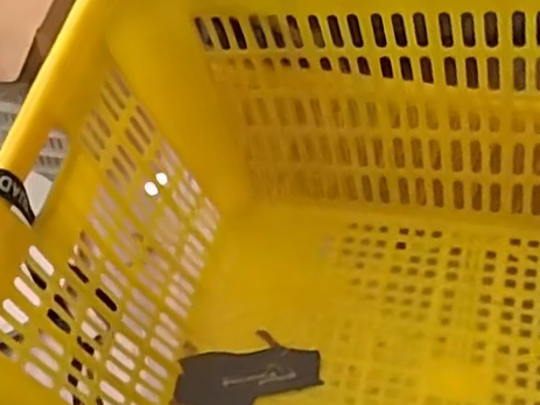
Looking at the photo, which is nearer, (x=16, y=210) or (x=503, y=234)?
(x=16, y=210)

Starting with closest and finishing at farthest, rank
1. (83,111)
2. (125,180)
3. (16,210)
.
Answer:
(16,210) → (83,111) → (125,180)

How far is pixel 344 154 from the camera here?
94.5 cm

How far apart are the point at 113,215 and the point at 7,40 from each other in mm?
530

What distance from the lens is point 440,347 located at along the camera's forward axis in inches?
34.78

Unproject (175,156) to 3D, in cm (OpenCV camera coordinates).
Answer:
(-11.8, -5.7, 94.2)

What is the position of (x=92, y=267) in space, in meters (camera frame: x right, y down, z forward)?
(-0.191, 0.071, 0.808)

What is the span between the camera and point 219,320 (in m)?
0.953

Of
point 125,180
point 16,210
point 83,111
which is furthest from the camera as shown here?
point 125,180

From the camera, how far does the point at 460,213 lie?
95.1 cm

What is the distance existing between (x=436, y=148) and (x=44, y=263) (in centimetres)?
46.0

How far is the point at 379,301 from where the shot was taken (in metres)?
0.928

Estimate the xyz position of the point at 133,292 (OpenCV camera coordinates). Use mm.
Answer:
(-157, 103, 865)

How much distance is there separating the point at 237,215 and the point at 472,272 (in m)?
0.304

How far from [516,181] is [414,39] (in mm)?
233

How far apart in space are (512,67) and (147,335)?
48.5cm

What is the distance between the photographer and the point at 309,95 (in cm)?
87.7

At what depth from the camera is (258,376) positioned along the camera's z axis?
2.972ft

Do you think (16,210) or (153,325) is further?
(153,325)

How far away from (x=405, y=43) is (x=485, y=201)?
0.824ft

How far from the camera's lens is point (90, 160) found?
774mm

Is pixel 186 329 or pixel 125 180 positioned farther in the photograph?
pixel 186 329

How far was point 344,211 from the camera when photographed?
100.1 centimetres
